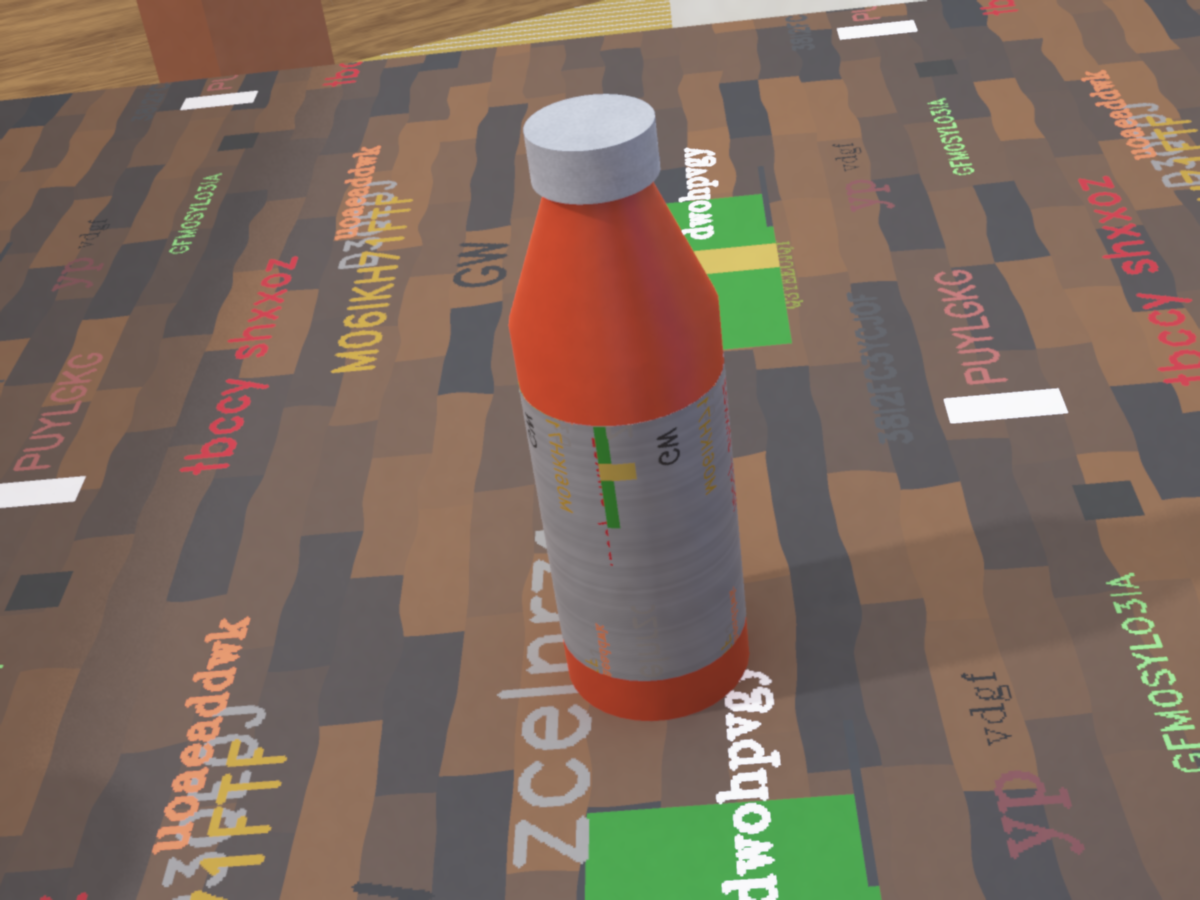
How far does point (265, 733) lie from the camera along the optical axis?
459 mm

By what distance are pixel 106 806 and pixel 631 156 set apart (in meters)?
0.227

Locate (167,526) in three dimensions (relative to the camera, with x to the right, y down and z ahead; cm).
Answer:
(-14.3, 2.5, 54.5)

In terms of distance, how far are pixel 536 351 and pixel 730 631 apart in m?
0.103

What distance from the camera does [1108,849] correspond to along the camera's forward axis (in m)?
0.393

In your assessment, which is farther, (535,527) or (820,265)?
(820,265)

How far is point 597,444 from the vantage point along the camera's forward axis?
1.291 feet

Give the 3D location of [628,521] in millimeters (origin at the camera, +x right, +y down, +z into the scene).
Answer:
(7, 18, 406)

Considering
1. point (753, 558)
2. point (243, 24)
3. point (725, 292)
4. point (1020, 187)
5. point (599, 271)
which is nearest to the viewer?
point (599, 271)

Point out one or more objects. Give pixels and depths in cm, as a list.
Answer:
- bottle [627, 420]: 38.9 cm

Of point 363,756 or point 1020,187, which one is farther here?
point 1020,187

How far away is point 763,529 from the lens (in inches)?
19.98

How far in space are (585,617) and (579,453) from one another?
0.182ft

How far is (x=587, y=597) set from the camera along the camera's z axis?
1.399 feet

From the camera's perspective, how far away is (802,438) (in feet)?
1.785

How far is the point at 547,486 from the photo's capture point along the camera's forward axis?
41.4cm

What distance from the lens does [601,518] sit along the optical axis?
0.407 m

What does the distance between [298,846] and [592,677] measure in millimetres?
88
